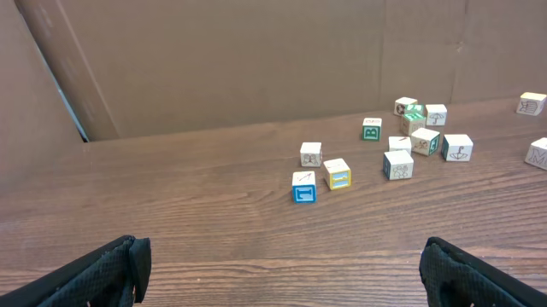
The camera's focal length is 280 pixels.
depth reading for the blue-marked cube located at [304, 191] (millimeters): 365
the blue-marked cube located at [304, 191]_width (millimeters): 30
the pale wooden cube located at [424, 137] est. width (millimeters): 42
